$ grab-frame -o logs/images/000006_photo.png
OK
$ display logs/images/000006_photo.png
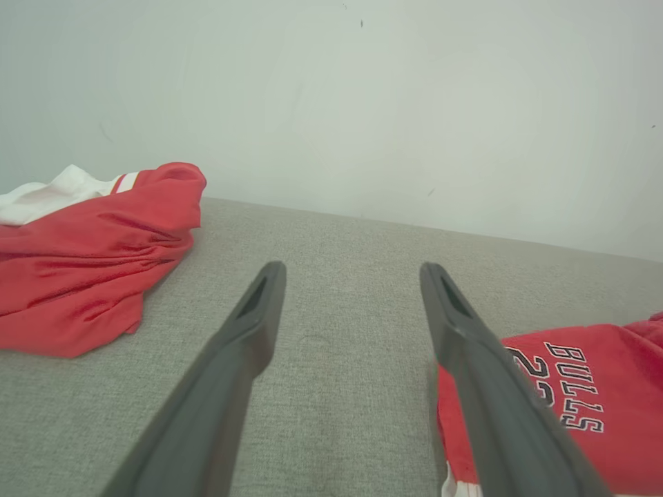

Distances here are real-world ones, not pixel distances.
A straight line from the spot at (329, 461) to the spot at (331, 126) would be 51.9 centimeters long.
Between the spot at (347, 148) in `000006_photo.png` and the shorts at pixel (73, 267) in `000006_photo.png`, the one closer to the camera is the shorts at pixel (73, 267) in `000006_photo.png`.
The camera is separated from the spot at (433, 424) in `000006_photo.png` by 20.4 centimeters.
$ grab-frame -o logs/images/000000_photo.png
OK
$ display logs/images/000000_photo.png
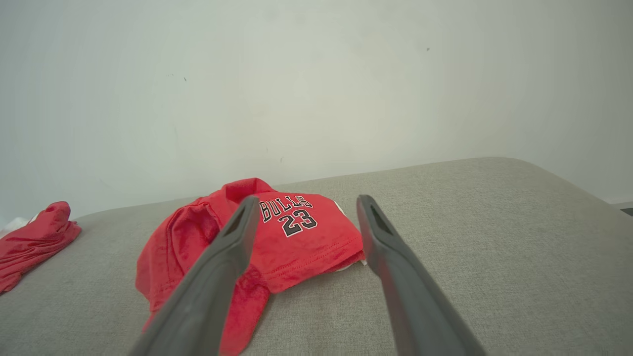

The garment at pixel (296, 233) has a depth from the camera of 23.6 centimeters.
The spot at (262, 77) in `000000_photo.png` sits 57.4 centimeters from the camera.
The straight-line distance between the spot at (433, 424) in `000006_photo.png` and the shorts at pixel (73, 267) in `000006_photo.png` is 26.7 centimeters.
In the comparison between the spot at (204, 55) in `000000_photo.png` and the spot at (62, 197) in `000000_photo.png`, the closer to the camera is the spot at (204, 55) in `000000_photo.png`.
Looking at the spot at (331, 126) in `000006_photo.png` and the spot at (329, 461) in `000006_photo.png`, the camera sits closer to the spot at (329, 461) in `000006_photo.png`.
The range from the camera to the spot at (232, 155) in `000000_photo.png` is 66.5 centimeters.
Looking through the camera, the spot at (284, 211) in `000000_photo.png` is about 26.2 centimeters away.
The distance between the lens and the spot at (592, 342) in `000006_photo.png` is 23.0 centimeters.
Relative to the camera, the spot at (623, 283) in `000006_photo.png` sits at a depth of 41.3 centimeters.
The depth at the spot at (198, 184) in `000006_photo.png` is 30.5 centimeters.
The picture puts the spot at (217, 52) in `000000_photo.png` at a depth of 55.7 centimeters.
